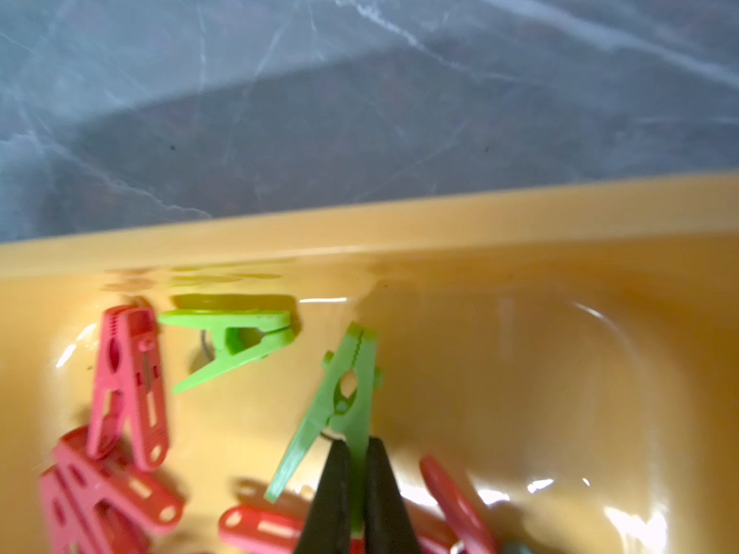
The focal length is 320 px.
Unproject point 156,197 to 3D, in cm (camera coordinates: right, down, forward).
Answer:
(-8.4, -3.0, 12.1)

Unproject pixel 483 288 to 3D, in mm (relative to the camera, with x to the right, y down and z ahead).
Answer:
(34, 3, 101)

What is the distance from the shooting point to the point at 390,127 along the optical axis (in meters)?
0.106

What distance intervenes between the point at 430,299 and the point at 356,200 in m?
0.039

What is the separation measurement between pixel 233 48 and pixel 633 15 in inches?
4.92

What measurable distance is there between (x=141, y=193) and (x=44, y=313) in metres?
0.053

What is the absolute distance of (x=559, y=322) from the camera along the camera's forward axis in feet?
0.324

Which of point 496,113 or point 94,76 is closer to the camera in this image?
point 496,113

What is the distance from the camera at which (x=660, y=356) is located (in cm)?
9.5

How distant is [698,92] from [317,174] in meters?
0.110

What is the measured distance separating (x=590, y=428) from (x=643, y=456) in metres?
0.015

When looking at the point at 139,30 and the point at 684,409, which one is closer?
the point at 684,409

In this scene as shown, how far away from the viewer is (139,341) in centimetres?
11.1

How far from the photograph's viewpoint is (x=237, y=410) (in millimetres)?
115

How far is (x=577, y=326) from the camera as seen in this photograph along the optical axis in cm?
9.8

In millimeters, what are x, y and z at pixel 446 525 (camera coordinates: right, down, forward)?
(24, 74, 106)

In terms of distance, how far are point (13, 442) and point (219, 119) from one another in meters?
0.135

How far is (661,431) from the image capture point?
0.316 feet

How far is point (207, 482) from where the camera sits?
0.388 ft

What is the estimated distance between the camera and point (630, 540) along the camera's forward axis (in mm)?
99

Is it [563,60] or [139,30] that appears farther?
[139,30]
